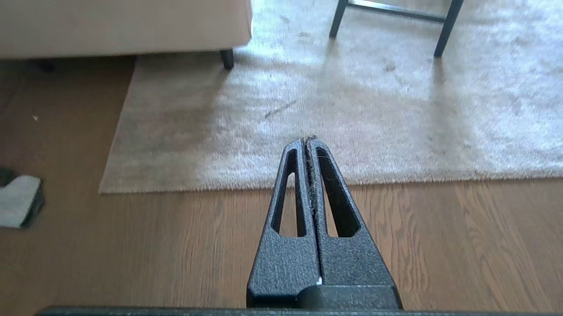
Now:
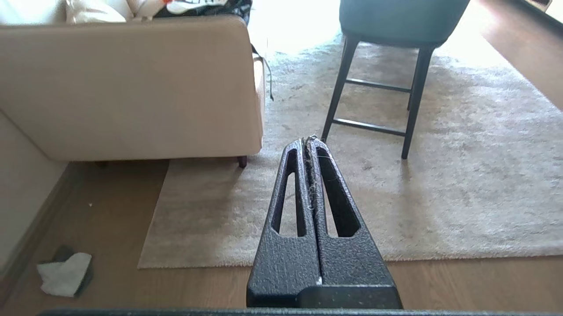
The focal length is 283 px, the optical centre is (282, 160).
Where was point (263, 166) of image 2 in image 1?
[255, 68]
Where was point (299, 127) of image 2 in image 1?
[301, 19]
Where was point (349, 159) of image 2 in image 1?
[366, 58]
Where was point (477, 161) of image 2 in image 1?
[533, 59]
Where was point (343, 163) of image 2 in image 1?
[358, 64]
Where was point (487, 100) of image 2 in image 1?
out of view
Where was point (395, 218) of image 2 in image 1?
[424, 131]
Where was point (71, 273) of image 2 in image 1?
[14, 200]
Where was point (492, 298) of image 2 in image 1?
[542, 225]
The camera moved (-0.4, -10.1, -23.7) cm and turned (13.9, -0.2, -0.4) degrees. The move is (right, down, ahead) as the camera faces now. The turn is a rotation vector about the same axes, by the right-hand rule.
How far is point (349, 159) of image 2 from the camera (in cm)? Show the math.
Same point in image 1: (366, 58)
Lens distortion: small
Corrected for the turn = (366, 58) rotated by (-13.9, 0.2, 0.4) degrees = (363, 131)
Parallax in y = 131 - 159 = -28 px
Pixels from centre = 131 - 160 = -29 px
Depth = (focal length · move down - pixels from centre · move ahead) / parallax = (283 · (-10.1) - (-29) · (-23.7)) / (-28) = (-2858.3 - 687.3) / (-28) = -3545.6 / (-28) = 126.6 cm
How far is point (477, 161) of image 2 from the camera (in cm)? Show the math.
Same point in image 1: (533, 59)
Lens distortion: small
Corrected for the turn = (533, 59) rotated by (-13.9, 0.2, 0.4) degrees = (522, 133)
Parallax in x = 522 - 477 = 45 px
Pixels from centre = 522 - 282 = 240 px
Depth = (focal length · move right - pixels from centre · move ahead) / parallax = (283 · (-0.4) - 240 · (-23.7)) / 45 = (-113.2 - (-5688)) / 45 = 5574.8 / 45 = 123.9 cm
